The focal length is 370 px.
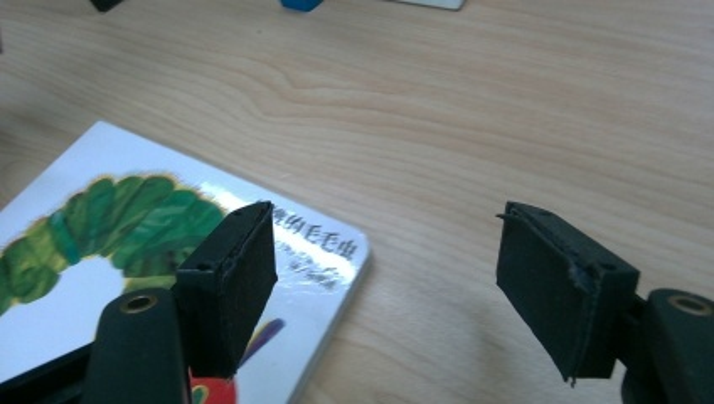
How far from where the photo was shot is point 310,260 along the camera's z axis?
141mm

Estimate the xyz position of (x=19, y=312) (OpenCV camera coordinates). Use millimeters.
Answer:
(-137, 45, 148)

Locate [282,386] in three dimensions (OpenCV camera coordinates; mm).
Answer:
(-24, 60, 118)

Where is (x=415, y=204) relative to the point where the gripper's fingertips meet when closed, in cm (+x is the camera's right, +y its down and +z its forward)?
(1.7, -0.5, 4.7)

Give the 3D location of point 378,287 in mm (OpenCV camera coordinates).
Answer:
(9, 34, 144)

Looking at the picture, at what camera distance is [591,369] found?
64 millimetres

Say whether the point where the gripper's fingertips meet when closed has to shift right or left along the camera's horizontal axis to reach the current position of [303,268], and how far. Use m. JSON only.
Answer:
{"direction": "left", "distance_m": 0.029}

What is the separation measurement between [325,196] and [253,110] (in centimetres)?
7.9

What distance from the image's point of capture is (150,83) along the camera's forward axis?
0.806ft

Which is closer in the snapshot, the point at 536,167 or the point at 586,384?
the point at 586,384

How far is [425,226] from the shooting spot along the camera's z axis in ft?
0.504

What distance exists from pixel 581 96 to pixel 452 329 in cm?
12.8

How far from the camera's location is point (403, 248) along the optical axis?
0.150 m

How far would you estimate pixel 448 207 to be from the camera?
0.156m

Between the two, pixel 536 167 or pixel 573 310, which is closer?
pixel 573 310

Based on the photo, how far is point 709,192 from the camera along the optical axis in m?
0.139

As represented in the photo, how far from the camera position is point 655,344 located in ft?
0.169

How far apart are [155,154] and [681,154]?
0.238m

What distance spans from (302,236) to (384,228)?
3.5 centimetres

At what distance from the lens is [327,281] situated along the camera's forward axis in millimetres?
135

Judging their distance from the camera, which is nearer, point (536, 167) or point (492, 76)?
point (536, 167)

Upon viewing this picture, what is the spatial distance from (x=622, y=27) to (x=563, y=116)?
7.3 cm

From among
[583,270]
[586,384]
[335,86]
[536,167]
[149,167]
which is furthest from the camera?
[335,86]

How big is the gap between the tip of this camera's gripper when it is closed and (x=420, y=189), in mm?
56

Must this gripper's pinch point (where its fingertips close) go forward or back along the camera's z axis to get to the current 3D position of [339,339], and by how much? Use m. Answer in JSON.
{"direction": "forward", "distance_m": 0.024}

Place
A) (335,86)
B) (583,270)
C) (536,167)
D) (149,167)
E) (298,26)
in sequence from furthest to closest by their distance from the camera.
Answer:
(298,26), (335,86), (149,167), (536,167), (583,270)

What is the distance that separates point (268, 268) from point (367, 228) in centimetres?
7.6
